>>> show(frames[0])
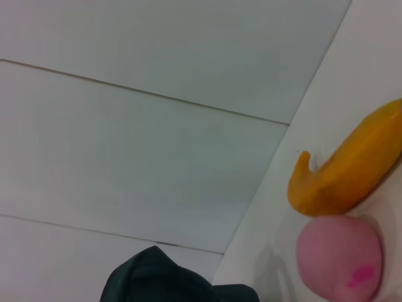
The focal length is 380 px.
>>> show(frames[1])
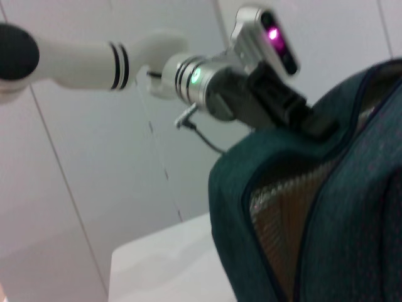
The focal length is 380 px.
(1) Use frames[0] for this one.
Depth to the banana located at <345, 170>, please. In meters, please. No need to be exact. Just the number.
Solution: 0.29
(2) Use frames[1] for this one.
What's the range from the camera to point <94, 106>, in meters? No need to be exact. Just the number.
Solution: 1.37
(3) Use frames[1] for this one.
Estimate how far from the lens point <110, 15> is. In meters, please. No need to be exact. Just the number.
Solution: 1.36
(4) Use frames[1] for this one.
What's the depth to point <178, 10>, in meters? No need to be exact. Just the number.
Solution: 1.36
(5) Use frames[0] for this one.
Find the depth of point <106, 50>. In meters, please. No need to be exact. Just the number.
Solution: 0.47
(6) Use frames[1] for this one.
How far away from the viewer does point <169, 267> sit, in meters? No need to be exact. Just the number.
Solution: 0.58
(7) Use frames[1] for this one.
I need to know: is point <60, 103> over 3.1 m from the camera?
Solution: No
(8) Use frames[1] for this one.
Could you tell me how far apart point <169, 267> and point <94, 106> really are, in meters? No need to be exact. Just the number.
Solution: 0.92
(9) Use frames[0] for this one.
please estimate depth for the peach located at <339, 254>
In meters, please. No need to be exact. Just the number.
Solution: 0.26
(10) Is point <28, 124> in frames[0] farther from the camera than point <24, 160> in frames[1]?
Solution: No
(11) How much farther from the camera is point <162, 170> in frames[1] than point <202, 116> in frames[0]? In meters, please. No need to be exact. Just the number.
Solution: 0.85
